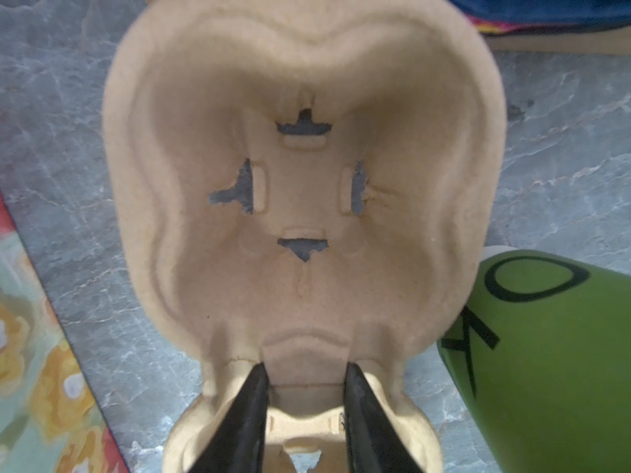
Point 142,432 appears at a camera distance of 147 mm.
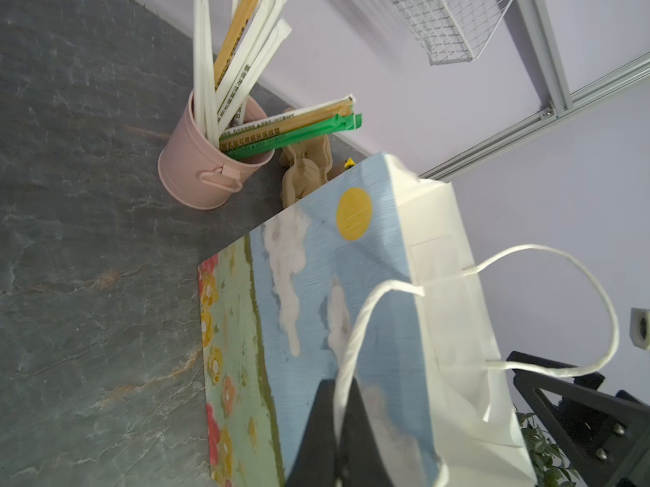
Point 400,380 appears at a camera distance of 123 mm.
